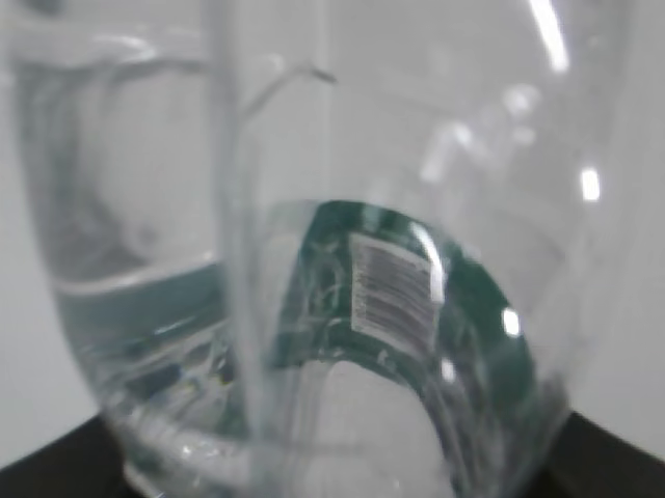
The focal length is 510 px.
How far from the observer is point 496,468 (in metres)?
0.08

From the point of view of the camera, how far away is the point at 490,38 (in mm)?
340

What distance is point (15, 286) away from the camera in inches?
11.28

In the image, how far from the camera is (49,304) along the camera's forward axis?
0.32 m

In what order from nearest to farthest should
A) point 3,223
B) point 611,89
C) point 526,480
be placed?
point 526,480
point 3,223
point 611,89

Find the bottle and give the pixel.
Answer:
(312, 156)

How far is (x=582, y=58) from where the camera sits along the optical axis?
337 mm

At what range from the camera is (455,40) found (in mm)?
340

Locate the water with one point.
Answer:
[135, 310]

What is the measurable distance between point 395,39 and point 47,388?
1.028ft

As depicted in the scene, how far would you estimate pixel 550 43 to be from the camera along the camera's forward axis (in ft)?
1.11

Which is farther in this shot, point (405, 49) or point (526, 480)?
point (405, 49)

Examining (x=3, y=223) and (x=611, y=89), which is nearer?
(x=3, y=223)

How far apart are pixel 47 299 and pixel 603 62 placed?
383 millimetres

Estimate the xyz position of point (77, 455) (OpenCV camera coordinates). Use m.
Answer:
(-0.034, 0.030, 0.068)

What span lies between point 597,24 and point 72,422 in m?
0.44

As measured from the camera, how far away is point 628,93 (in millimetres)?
331

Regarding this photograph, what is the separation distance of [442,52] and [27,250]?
0.28 metres

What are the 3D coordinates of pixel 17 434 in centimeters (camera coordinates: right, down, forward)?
(-17.8, 11.4, 28.7)
